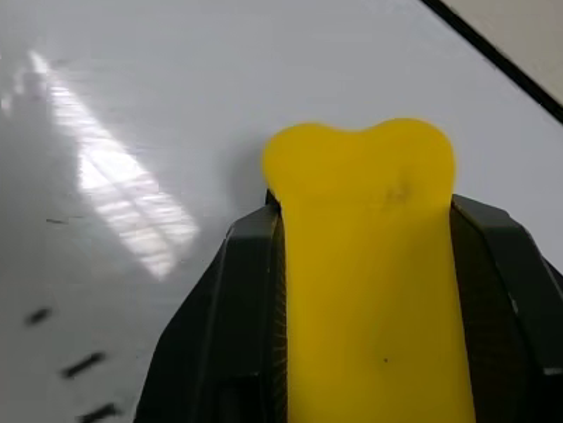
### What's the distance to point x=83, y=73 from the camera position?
0.116 metres.

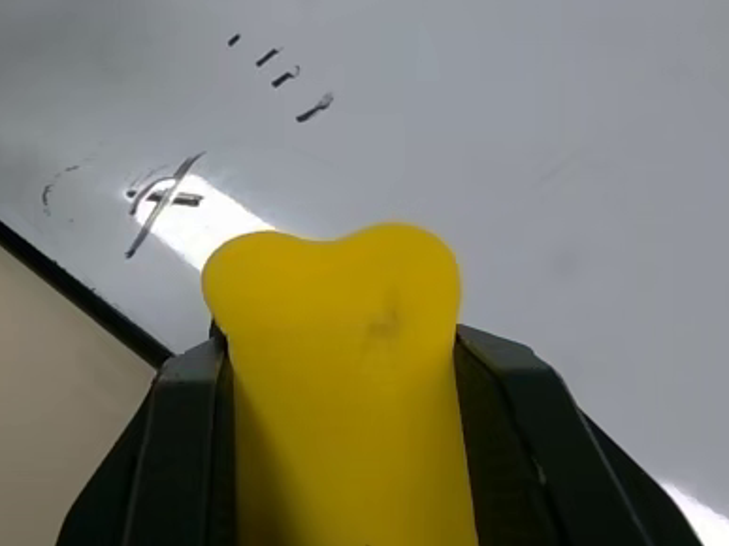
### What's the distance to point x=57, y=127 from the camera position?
0.180 metres.

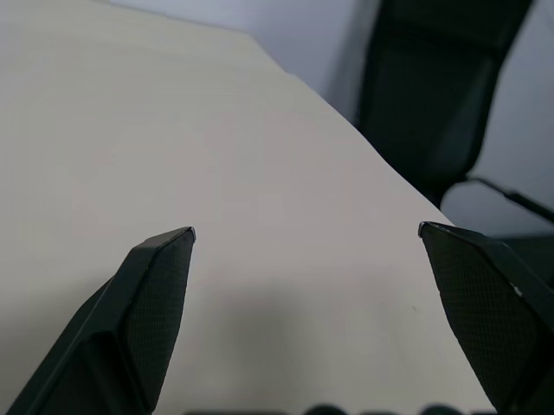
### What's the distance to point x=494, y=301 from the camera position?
0.071 metres.

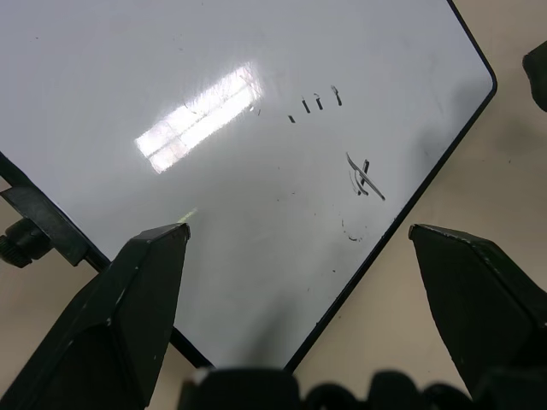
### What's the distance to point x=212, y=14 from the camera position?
0.146 metres.

